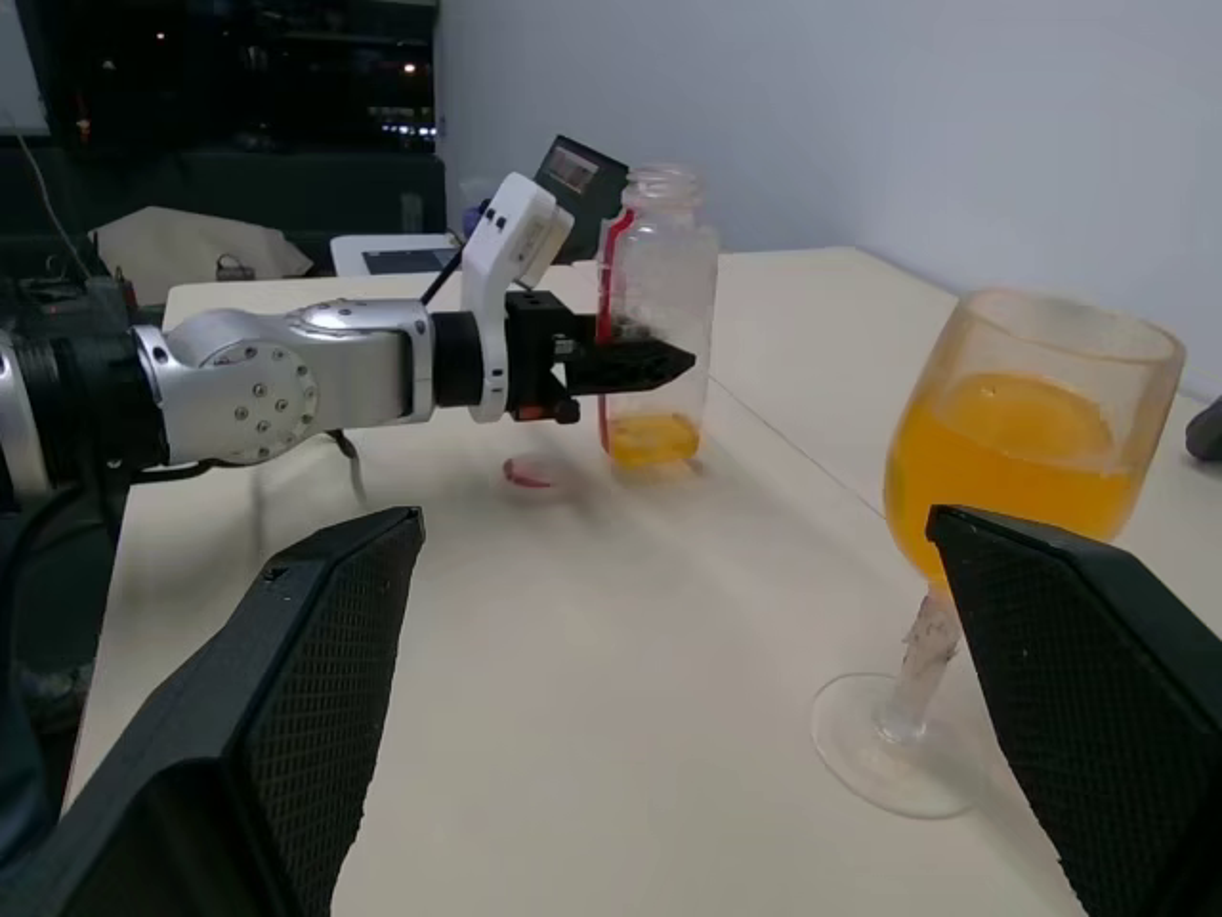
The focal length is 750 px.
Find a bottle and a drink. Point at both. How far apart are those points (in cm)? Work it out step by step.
Bottle: pixel (659, 256), depth ~ 36.9 cm
Drink: pixel (1020, 447), depth ~ 19.3 cm
Gap in the image plane ~ 12.6 cm
Depth gap = 36.9 - 19.3 = 17.6 cm
Total distance = sqrt(gap in the image plane**2 + depth gap**2) = sqrt(12.6**2 + 17.6**2) = 21.6 cm
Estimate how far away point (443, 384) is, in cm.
34.8
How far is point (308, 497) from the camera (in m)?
0.39
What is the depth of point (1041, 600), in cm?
7.9
